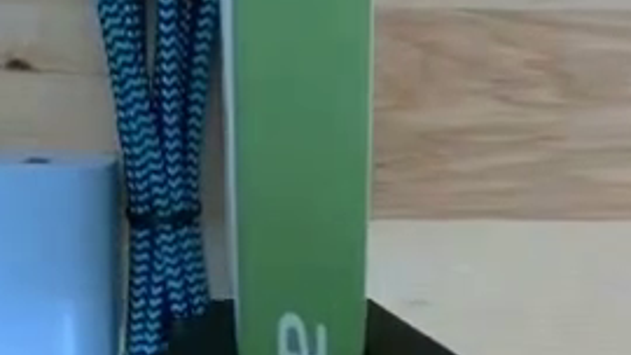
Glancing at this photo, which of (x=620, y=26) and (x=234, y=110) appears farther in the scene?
(x=620, y=26)

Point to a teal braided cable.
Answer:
[143,54]

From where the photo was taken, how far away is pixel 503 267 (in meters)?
0.179

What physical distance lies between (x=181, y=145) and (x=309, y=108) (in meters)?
0.076

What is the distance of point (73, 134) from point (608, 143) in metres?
0.119

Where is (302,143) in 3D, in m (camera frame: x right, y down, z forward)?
(-0.002, -0.004, 0.082)

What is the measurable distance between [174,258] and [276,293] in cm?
7.3

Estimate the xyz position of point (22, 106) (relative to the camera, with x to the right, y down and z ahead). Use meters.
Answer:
(-0.064, -0.015, 0.159)

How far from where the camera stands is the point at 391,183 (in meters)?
0.172

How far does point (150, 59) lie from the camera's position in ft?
0.497

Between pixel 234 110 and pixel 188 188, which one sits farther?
pixel 188 188

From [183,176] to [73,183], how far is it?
0.077ft

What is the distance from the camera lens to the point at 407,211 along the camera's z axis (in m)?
0.174

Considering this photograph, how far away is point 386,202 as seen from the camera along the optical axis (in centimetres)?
17.3

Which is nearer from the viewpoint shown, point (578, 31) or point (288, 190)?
point (288, 190)

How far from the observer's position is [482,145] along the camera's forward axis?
17.3 centimetres

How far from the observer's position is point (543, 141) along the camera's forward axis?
0.573 feet

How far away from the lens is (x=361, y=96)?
82mm

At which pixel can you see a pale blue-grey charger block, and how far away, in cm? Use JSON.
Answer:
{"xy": [8, 265], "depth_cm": 13.8}
